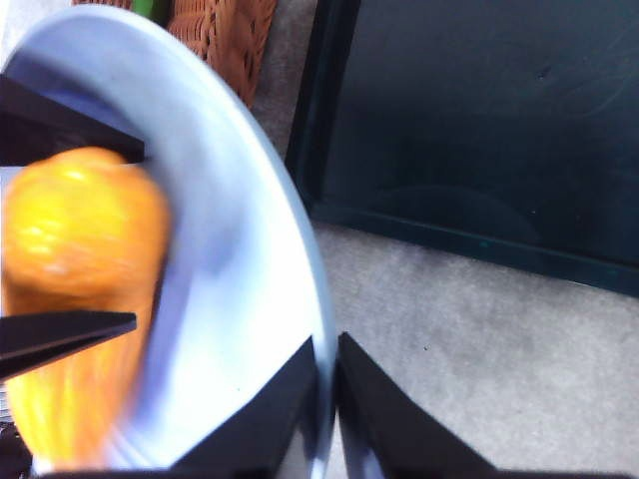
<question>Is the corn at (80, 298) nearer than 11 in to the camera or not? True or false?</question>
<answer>true</answer>
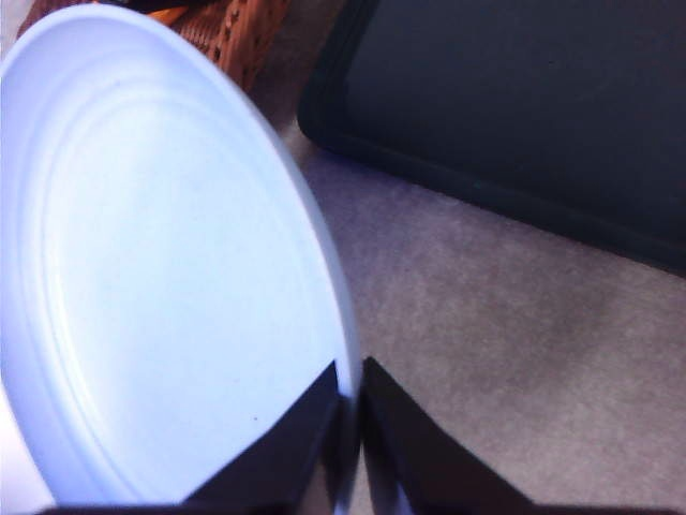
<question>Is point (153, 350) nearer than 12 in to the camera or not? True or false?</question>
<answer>true</answer>
